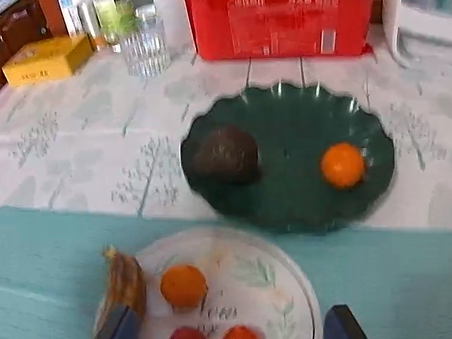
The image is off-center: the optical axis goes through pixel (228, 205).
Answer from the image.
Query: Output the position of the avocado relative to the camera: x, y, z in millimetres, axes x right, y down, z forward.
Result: -4, -60, 357
